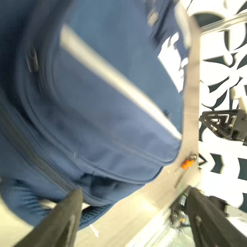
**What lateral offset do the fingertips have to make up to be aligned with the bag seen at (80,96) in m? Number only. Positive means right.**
-0.044

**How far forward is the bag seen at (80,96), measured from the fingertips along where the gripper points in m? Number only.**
0.057

